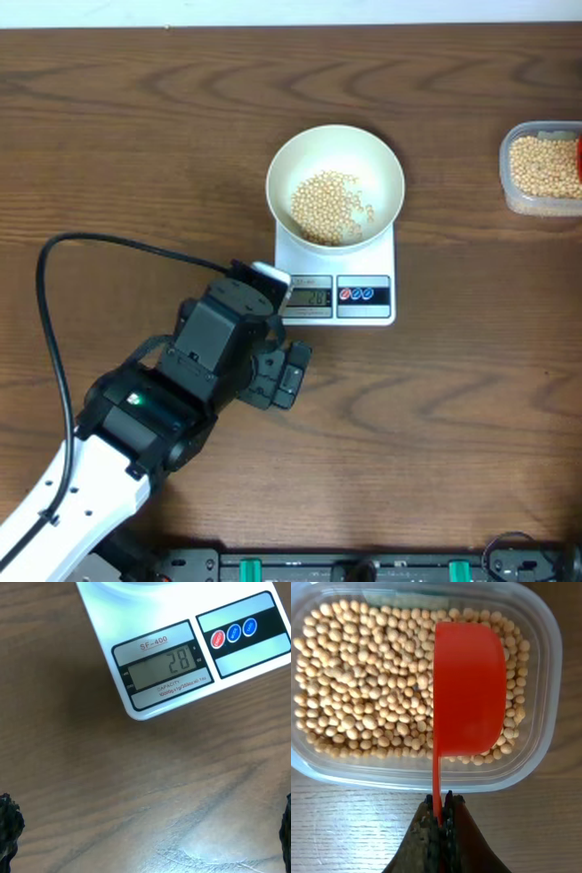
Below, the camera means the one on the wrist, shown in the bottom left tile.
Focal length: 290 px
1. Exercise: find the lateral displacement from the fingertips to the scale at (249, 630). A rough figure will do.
Estimate: 8 centimeters to the right.
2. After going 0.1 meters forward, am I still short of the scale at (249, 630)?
Yes
